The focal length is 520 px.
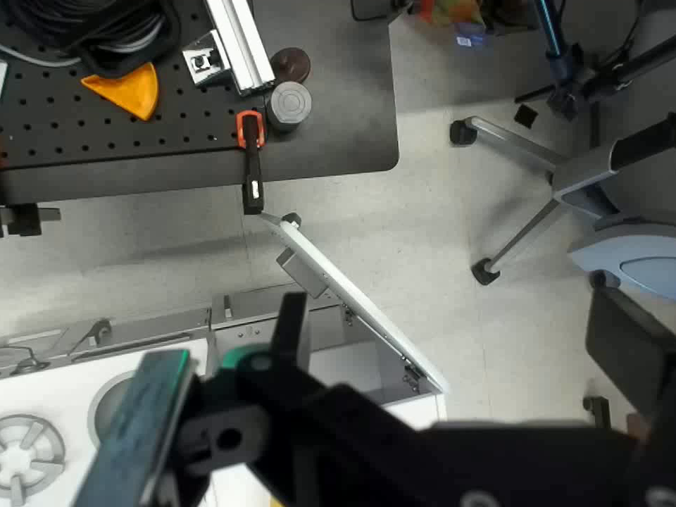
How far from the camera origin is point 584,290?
1.57 meters

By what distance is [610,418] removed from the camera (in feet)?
5.20

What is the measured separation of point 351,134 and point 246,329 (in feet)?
1.21

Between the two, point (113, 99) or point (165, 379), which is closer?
point (165, 379)

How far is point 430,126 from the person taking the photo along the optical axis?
1414 millimetres

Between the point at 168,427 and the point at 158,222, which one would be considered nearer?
the point at 168,427

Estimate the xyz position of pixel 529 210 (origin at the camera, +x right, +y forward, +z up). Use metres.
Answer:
(0.567, 1.504, 0.128)

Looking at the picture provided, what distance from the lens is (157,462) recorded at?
85 millimetres

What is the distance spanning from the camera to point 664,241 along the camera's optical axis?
32.10 inches

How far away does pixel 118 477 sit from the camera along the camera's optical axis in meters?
0.08

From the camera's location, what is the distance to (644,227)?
33.08 inches

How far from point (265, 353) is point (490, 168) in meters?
1.45

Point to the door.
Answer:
[358, 303]

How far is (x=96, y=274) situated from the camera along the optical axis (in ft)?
4.14

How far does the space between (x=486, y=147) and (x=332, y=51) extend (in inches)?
38.08

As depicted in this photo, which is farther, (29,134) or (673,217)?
(673,217)

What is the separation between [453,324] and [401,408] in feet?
2.53

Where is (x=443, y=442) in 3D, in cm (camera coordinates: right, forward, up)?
(1.8, 8.5, -3.1)
